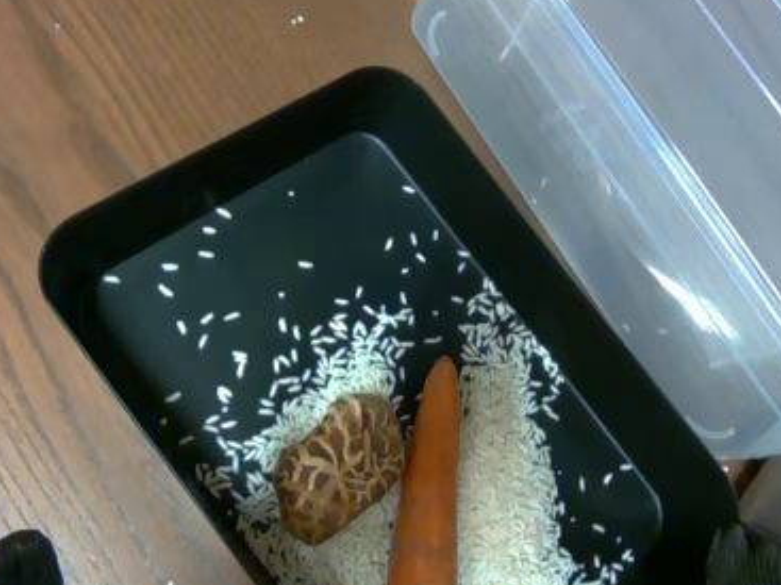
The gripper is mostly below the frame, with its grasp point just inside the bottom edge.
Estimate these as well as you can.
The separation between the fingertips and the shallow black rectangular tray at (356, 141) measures two hundred eighty millimetres.
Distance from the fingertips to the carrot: one hundred eighty-five millimetres.
